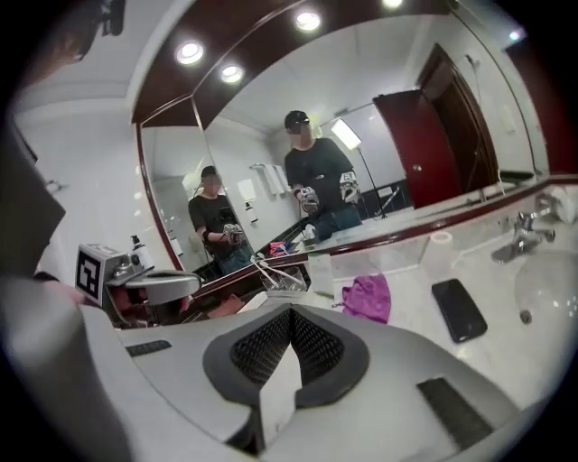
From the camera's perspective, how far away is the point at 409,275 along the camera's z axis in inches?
12.81

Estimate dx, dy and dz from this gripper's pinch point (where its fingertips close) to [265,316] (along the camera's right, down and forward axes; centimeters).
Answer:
(-1.0, 0.3, -2.3)

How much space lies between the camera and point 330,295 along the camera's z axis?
0.40 meters

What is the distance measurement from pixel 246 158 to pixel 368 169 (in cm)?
166.9

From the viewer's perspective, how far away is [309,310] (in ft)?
0.31

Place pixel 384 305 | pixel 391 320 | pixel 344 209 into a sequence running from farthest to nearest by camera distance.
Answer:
1. pixel 344 209
2. pixel 384 305
3. pixel 391 320

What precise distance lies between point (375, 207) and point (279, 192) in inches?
65.07

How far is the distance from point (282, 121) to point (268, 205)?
1.09 metres

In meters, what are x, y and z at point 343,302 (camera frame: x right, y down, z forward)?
(0.155, 0.200, 0.359)

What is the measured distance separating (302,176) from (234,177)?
56.5cm

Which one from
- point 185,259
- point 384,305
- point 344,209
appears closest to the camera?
point 384,305

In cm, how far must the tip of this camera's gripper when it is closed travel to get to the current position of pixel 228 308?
58.2

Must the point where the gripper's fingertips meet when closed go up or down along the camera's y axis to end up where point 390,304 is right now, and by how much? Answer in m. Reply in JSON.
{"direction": "down", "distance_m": 0.123}

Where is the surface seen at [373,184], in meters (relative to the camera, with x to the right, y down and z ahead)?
(1.237, -0.747, 1.785)

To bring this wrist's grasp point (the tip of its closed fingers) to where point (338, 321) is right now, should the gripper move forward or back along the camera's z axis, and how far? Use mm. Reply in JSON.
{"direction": "back", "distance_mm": 32}

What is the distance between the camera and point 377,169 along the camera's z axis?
5.477 feet

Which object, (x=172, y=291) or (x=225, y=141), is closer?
(x=172, y=291)

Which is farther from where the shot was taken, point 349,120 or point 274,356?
point 349,120

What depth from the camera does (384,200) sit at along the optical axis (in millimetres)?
1997

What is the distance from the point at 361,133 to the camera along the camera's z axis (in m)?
1.53

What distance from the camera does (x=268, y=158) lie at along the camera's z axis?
5.139 ft

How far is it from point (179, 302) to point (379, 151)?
93.49 inches

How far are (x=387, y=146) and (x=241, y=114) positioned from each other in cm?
190.3

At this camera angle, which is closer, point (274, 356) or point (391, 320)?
point (274, 356)

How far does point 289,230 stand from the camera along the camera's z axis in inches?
61.77

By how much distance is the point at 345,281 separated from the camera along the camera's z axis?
0.45 meters

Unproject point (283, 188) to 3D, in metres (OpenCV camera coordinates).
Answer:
(-0.085, -0.532, 1.512)
